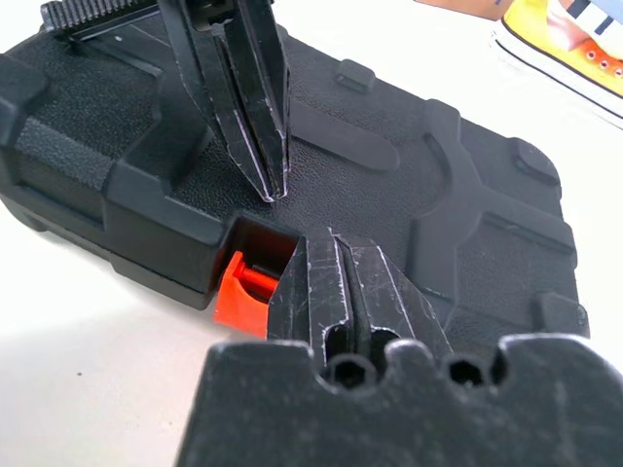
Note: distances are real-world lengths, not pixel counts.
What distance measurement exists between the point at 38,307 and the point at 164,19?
0.378 ft

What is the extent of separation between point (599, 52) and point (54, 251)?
1.608 ft

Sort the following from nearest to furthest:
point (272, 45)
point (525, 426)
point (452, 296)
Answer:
point (525, 426)
point (272, 45)
point (452, 296)

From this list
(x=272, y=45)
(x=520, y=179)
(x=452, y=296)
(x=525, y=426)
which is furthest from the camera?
(x=520, y=179)

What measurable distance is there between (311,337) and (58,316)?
0.425ft

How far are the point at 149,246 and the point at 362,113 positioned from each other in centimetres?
11.8

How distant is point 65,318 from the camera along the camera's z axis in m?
0.146

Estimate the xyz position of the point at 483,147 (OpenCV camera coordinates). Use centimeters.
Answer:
(9.6, -4.6, 20.7)

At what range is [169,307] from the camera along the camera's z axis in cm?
16.0

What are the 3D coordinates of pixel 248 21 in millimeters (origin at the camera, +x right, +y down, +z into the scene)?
(-18, -64, 116)

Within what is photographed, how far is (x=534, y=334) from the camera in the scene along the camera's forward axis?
14.4cm

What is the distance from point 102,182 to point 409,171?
0.416 ft

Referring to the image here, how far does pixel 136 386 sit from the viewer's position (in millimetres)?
142

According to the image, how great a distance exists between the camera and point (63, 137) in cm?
13.3

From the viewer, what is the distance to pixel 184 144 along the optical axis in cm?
13.7

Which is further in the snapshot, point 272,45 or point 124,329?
point 124,329

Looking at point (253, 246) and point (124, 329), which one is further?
point (124, 329)

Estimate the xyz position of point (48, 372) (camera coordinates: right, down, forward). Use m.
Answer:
(-0.092, 0.050, 0.134)

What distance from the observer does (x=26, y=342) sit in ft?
0.451

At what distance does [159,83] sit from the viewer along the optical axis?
0.159 metres

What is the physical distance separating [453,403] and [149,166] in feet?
0.396

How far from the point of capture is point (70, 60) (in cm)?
15.3

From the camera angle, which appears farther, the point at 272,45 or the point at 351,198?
the point at 351,198
